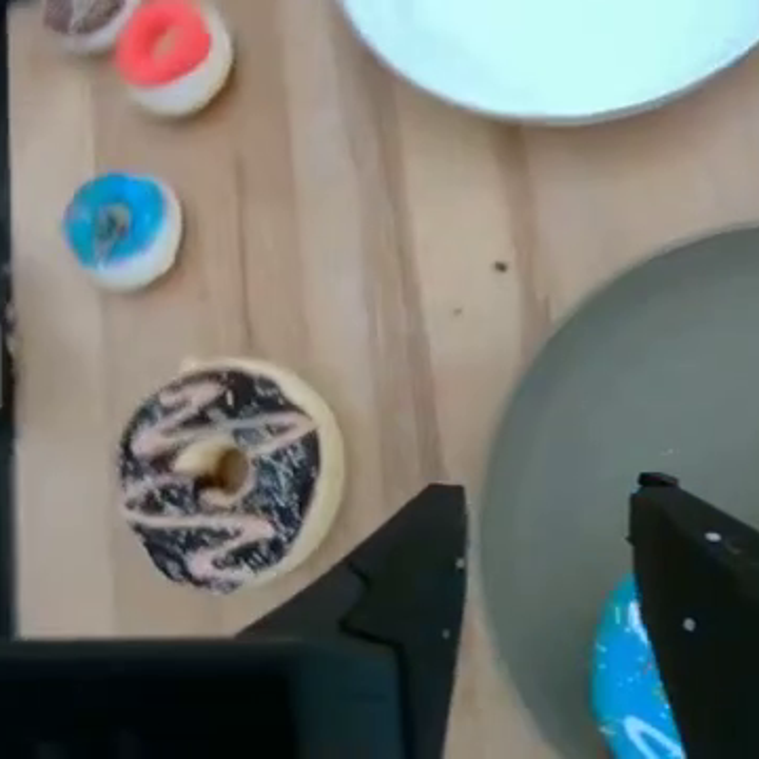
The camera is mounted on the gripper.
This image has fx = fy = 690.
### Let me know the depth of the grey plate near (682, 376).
approximately 22.6 cm

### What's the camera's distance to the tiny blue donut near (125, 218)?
approximately 26.9 cm

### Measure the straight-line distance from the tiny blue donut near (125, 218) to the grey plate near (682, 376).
approximately 22.1 cm

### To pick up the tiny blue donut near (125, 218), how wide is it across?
approximately 4.7 cm

